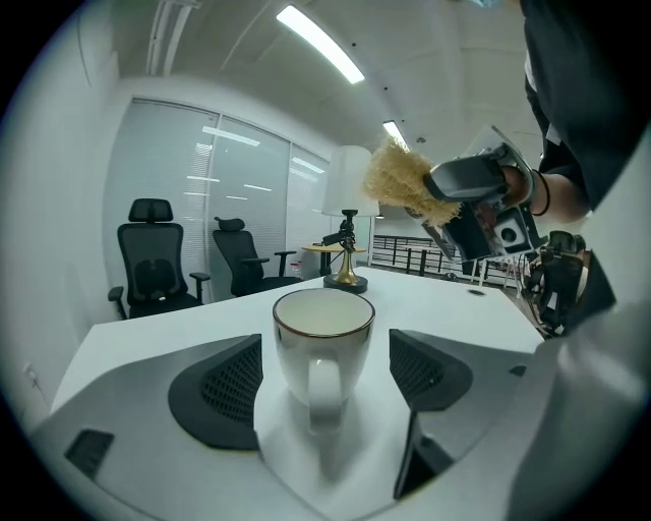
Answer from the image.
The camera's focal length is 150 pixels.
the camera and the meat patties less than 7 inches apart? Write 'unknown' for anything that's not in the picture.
unknown
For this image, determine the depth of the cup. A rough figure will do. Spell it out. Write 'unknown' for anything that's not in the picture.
Three inches.
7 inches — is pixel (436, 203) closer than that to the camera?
Yes.
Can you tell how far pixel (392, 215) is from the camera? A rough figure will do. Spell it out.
Two hundred four inches.
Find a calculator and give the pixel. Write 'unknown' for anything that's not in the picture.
unknown
